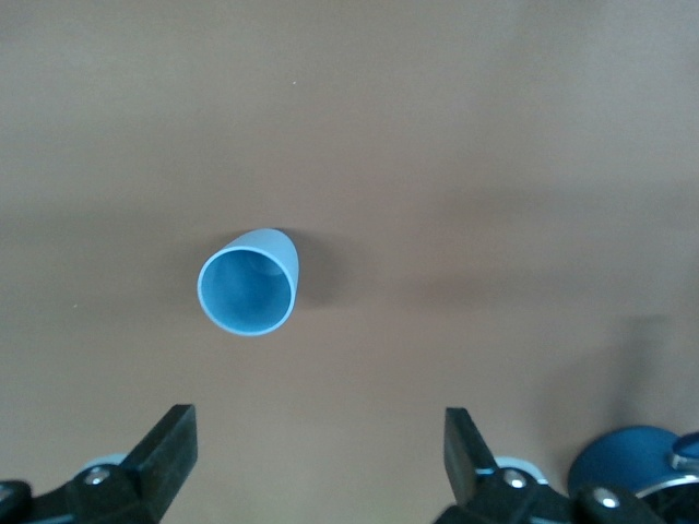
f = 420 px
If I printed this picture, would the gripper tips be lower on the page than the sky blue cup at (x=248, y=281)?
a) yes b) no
a)

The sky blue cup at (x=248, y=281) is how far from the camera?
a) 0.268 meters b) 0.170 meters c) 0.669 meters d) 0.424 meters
d)

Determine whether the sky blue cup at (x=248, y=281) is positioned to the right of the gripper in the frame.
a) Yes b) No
b)

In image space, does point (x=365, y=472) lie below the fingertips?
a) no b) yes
b)

